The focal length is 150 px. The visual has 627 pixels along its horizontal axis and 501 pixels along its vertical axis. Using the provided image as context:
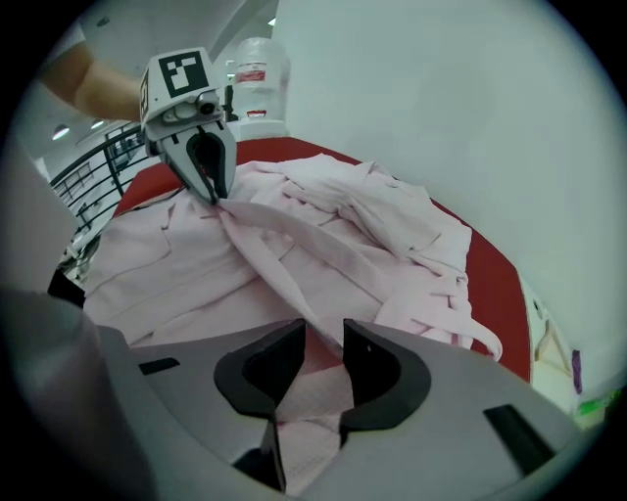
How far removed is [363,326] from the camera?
9.6 centimetres

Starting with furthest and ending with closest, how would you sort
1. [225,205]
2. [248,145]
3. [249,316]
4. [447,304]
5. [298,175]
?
[248,145], [298,175], [225,205], [447,304], [249,316]

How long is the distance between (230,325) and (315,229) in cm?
12.7

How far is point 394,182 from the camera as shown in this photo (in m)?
0.402

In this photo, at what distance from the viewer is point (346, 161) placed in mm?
491

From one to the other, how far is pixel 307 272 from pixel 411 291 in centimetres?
11.9

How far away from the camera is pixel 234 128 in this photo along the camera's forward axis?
58.1 cm

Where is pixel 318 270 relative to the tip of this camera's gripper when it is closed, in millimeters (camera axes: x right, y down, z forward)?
(6, -30, 47)

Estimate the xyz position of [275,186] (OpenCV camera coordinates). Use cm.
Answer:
(-8.5, -12.0, 26.4)

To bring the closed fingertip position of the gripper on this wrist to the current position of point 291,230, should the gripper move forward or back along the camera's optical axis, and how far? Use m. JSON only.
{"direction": "forward", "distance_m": 0.063}

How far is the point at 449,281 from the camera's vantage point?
16.1cm

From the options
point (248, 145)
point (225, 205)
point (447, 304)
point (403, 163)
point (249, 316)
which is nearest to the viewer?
point (249, 316)

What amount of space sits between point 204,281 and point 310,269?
11.0 cm

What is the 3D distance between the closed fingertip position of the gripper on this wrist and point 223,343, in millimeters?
64

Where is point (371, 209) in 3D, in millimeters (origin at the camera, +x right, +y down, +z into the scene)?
(87, -66, 237)

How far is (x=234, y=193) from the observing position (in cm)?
22.3

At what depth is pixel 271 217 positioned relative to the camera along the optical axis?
6.69 inches

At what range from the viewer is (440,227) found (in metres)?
0.239

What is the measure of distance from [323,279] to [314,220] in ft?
0.304

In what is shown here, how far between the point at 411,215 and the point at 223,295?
0.304 metres

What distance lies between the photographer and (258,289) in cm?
13.2

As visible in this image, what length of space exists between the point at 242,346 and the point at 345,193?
25.5 cm

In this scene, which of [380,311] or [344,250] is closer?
[380,311]

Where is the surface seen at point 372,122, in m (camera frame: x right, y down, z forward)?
(0.191, -0.459, 0.423)

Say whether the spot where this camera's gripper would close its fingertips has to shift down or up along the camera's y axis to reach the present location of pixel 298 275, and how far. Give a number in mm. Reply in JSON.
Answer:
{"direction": "up", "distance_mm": 26}

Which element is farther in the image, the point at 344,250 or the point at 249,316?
the point at 344,250
